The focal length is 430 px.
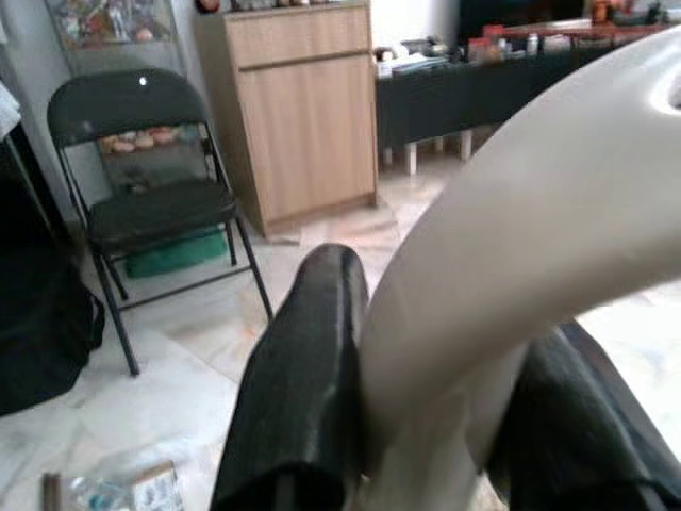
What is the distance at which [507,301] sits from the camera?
0.063 metres

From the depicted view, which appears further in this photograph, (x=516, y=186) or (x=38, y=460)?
(x=38, y=460)

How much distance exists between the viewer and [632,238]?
5.6cm

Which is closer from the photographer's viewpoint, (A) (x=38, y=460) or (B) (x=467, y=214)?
(B) (x=467, y=214)

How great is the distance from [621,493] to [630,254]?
1.34 inches

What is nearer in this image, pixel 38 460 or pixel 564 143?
pixel 564 143

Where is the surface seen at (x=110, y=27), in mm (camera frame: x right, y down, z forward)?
(-795, -765, 1469)

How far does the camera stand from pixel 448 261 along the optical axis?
0.071m

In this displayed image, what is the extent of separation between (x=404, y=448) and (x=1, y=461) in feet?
4.132

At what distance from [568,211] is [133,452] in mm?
1108

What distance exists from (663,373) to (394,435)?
1282mm

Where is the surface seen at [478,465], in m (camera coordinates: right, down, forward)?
(0.023, 0.036, 0.071)

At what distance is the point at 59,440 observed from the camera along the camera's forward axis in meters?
0.995

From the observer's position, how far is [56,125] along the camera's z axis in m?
1.111

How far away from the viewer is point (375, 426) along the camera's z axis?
6.6 cm

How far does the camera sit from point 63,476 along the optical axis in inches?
36.26

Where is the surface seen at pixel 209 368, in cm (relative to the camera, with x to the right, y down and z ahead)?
(-35.9, 32.4, 116.2)

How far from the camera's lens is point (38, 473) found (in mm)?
931

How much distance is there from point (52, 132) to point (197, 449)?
2.890ft

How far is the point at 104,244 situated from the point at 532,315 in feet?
3.555

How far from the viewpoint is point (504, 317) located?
6.3cm
